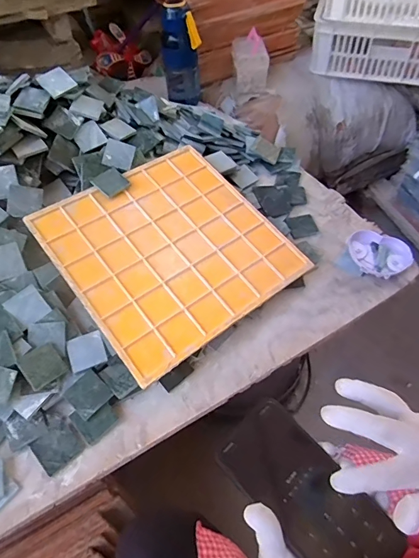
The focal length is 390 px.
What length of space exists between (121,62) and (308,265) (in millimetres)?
907

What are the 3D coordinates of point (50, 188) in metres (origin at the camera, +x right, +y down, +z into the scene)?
(-0.267, -0.152, 0.663)

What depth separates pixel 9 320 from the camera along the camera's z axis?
54.7cm

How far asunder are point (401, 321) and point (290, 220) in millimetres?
576

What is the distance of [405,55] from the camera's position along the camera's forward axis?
1.076 m

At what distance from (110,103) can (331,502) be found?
689mm

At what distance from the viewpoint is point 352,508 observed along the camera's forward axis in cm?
34.0

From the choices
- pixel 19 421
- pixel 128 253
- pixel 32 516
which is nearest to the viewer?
pixel 32 516

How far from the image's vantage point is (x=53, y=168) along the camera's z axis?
65.7 cm

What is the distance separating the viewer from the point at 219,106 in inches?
41.66

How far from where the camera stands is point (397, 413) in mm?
329

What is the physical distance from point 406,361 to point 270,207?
62.7cm

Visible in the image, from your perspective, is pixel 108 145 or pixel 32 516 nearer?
pixel 32 516

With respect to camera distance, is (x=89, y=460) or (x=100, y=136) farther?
(x=100, y=136)

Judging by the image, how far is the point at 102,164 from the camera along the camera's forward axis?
660mm

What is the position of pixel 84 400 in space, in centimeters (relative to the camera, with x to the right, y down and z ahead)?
(-16.4, 16.0, 52.0)

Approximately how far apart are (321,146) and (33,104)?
77.6cm

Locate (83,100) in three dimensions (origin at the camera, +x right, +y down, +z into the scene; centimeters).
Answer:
(-21.4, -30.4, 67.1)

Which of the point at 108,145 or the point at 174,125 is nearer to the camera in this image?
the point at 108,145

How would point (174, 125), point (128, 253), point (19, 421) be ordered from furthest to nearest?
1. point (174, 125)
2. point (128, 253)
3. point (19, 421)

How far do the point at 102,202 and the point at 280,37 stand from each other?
839 mm

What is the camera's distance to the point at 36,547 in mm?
564

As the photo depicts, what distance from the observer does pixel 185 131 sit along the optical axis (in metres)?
0.751
